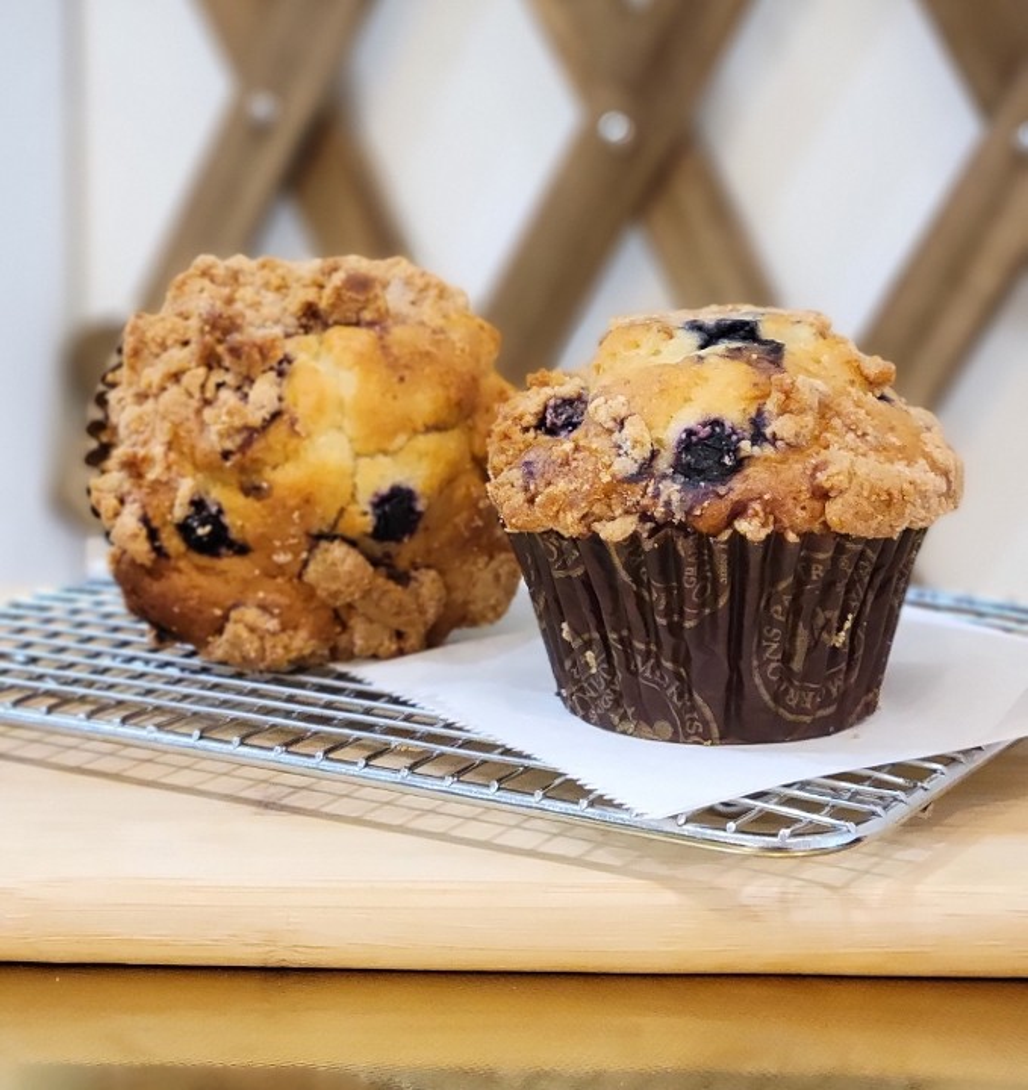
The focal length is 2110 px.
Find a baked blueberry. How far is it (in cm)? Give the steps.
Position in the image: (735, 335)
Edges: (685, 324), (785, 347)
Size in pixels = sqrt((785 - 685)**2 + (347 - 324)**2) = 103 px
Physical size ~ 2.1 cm
Distance from the camera = focal length * physical size / size in pixels = 2110 * 2.1 / 103 = 43.0 cm
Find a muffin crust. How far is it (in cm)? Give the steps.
Position in the image: (721, 433)
Edges: (494, 433), (939, 433)
Size in pixels = 939 - 494 = 445 px
Physical size ~ 8.7 cm
Distance from the camera = focal length * physical size / size in pixels = 2110 * 8.7 / 445 = 41.3 cm
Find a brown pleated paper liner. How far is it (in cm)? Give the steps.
Position in the image: (719, 630)
Edges: (541, 627), (892, 633)
Size in pixels = sqrt((892 - 541)**2 + (633 - 627)**2) = 351 px
Physical size ~ 7.0 cm
Distance from the camera = focal length * physical size / size in pixels = 2110 * 7.0 / 351 = 42.1 cm
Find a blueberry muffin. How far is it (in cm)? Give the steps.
Position in the image: (721, 524)
Edges: (648, 733), (789, 315)
Size in pixels = sqrt((789 - 648)**2 + (733 - 315)**2) = 441 px
Physical size ~ 8.7 cm
Distance from the camera = focal length * physical size / size in pixels = 2110 * 8.7 / 441 = 41.6 cm
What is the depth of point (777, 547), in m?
0.406
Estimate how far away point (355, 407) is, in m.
0.457
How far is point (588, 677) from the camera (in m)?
0.435
